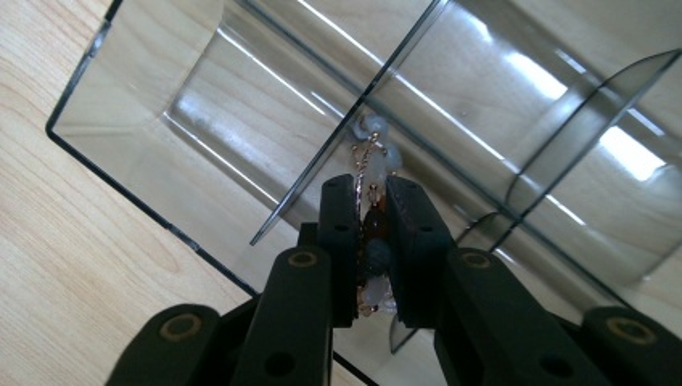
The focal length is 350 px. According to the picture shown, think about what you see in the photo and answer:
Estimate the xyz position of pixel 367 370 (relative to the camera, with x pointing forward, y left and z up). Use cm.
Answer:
(14.6, -1.1, -7.5)

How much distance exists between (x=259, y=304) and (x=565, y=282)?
0.121 metres

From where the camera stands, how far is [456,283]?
6.6 cm

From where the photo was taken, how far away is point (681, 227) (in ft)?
0.402

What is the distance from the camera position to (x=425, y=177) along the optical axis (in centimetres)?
12.8

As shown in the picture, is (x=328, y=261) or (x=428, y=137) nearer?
(x=328, y=261)

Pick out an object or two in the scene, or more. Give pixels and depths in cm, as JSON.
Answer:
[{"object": "box", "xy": [145, 121], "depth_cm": 13.7}]

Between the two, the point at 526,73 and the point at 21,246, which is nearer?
the point at 526,73

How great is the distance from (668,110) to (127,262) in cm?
21.2

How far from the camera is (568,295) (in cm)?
13.1

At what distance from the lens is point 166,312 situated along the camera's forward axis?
2.39 inches

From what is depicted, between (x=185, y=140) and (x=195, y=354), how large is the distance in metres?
0.104

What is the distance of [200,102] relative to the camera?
13.3cm

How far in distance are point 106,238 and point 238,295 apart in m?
0.062

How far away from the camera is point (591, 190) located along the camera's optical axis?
0.123 meters

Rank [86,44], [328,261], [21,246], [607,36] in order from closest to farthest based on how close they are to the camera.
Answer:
[328,261], [607,36], [86,44], [21,246]

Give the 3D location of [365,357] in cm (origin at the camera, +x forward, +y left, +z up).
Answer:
(14.5, -1.1, -6.9)

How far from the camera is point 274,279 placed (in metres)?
0.066
